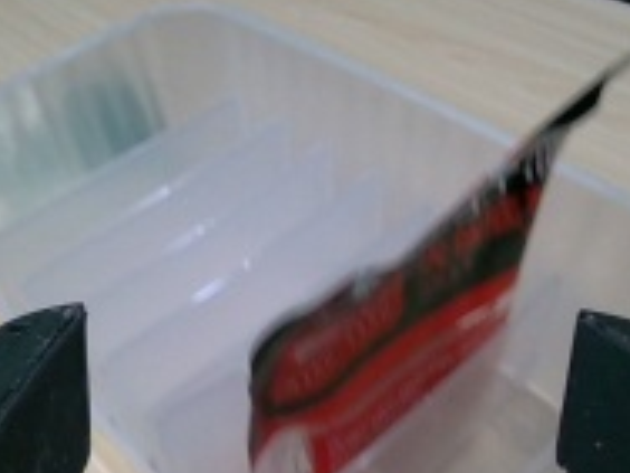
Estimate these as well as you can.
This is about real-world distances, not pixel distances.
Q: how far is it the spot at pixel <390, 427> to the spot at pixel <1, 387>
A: 140 mm
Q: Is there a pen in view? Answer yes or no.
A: no
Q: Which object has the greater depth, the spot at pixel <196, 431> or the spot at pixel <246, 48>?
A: Looks like the spot at pixel <246, 48>.
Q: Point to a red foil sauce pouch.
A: <417, 327>
